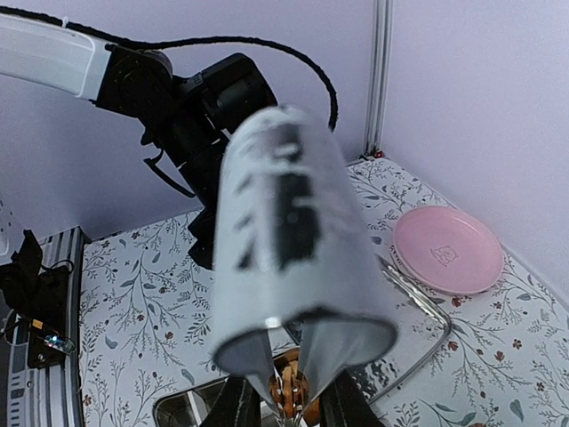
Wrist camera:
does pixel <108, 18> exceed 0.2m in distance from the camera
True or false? true
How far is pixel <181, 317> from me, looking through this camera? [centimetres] around 38.9cm
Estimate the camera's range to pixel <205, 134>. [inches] around 11.3in
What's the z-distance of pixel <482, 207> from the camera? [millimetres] around 501mm
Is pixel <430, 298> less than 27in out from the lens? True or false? true
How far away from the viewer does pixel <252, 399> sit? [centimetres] around 6.6cm
